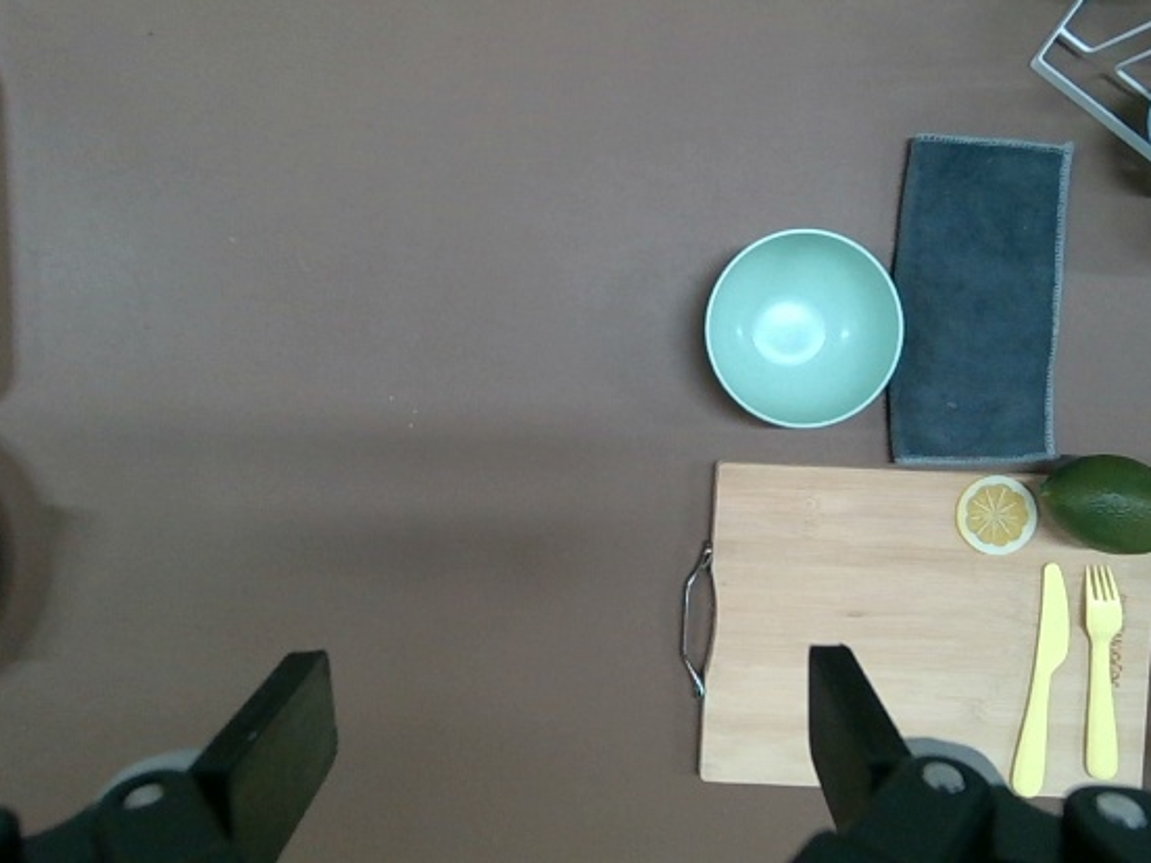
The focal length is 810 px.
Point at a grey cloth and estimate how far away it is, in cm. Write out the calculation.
Position in the image: (981, 236)
Opposite edges: (969, 463), (985, 139)
Apparent span = √((985 - 969)² + (463 - 139)²) = 324 px
True span ≈ 23.8 cm
Depth = focal length · true span / apparent span = 810 · 23.8 / 324 = 59.5 cm
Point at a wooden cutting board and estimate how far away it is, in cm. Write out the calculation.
Position in the image: (833, 555)
Opposite edges: (717, 620), (1150, 642)
Apparent span = √((1150 - 717)² + (642 - 620)²) = 434 px
True span ≈ 32.2 cm
Depth = focal length · true span / apparent span = 810 · 32.2 / 434 = 60.1 cm
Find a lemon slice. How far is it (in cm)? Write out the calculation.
Position in the image: (993, 513)
Opposite edges: (958, 515), (1037, 515)
Apparent span = 1037 - 958 = 79 px
True span ≈ 5.8 cm
Depth = focal length · true span / apparent span = 810 · 5.8 / 79 = 59.5 cm
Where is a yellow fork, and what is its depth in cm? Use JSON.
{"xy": [1101, 586], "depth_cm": 58.6}
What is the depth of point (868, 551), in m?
0.59
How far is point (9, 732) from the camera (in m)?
0.59
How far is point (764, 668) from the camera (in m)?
0.59
